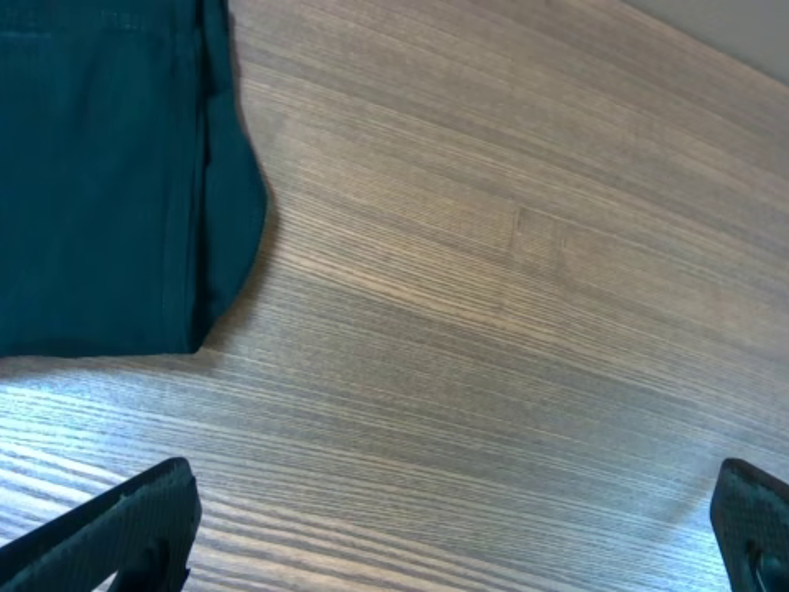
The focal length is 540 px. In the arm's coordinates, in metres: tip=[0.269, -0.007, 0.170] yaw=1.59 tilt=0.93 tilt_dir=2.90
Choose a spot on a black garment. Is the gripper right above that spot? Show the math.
Black garment: pixel (99, 189)
Spot straight below the gripper: (331, 519)
Gap right in the image ≈ -0.122 m
Gap up in the image ≈ 0.132 m
Image right, in the arm's axes = (cos(yaw), sin(yaw)) = (cos(1.59), sin(1.59)) = (-0.019, 1.000)
Image up, in the arm's axes = (-sin(yaw), cos(yaw)) = (-1.000, -0.019)
Move = gap right · image right + gap up · image up = -0.122 · (-0.019, 1.000) + 0.132 · (-1.000, -0.019) = (-0.130, -0.125) m
New position = tip + move = (0.269, -0.007) + (-0.130, -0.125) = (0.139, -0.132) m
Length of the move = √((-0.130)² + (-0.125)²) = 0.180 m
Lined up (within 0.02 m)? 0.180 ≥ 0.02, so no
